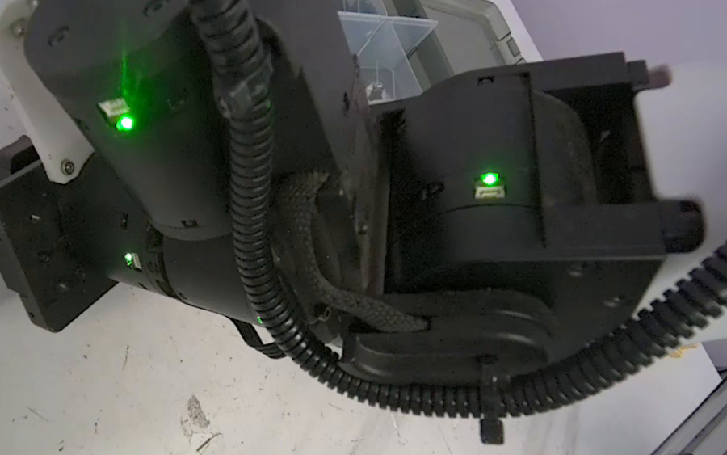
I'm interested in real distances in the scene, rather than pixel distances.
est. distance pixel (103, 26) to pixel (331, 344) - 9.8 centimetres.
foreground pick, pixel (331, 344) vs pixel (103, 26) - Pixel (103, 26).
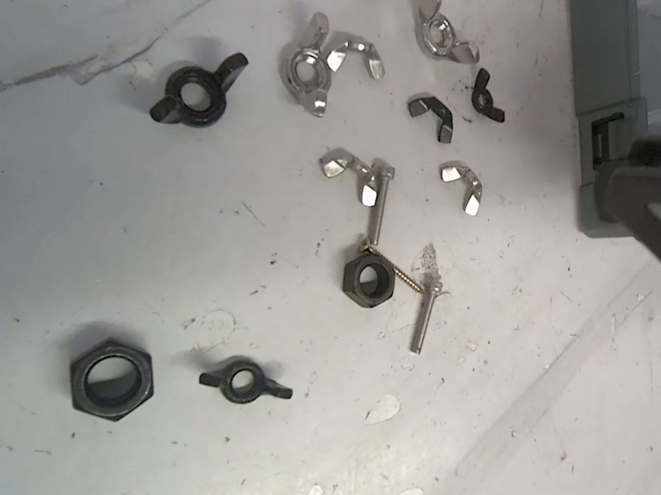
est. distance pixel (501, 461) to pixel (324, 4) - 23.3 centimetres.
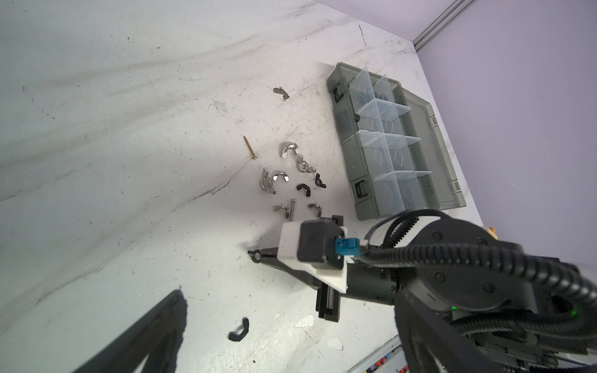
est. distance pixel (298, 223) to pixel (414, 316) - 9.8 centimetres.
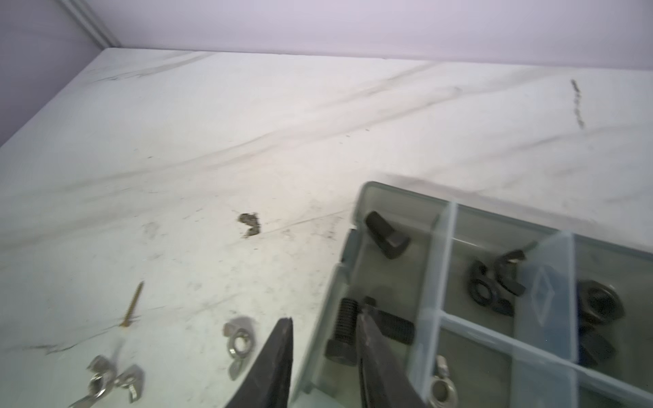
est. distance pixel (517, 109) to pixel (270, 364) - 32.8 centimetres.
